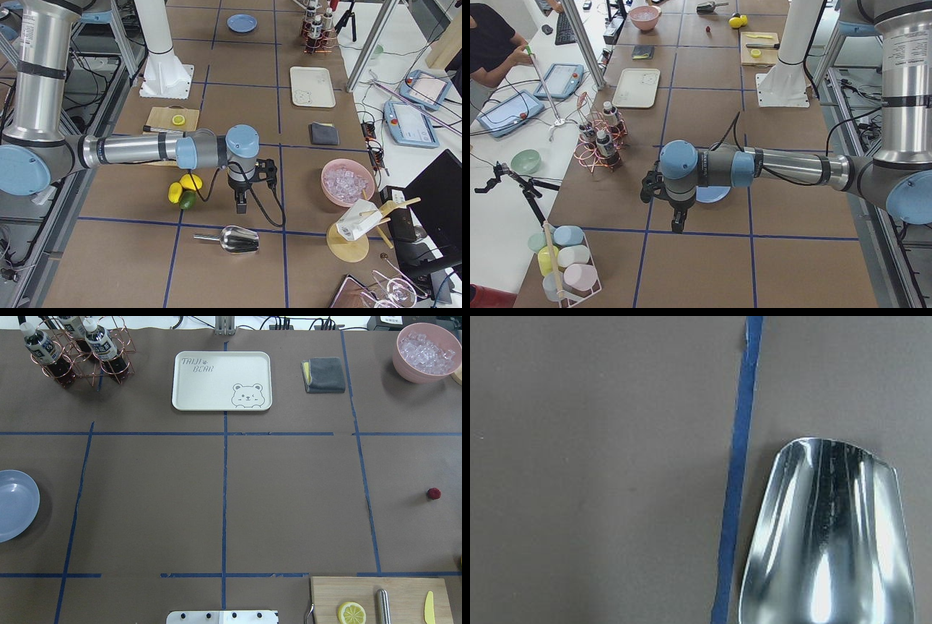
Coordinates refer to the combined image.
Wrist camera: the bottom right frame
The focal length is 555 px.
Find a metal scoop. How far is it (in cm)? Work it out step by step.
Pixel: (828, 574)
Edges: (742, 577), (912, 577)
Size in the image = 912 − 742 = 170 px
Actual size ≈ 9.7 cm
Depth = focal length × actual size / size in the image = 555 × 9.7 / 170 = 31.7 cm
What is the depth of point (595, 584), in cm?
33.9
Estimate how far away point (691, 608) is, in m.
0.339
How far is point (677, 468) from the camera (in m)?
0.338
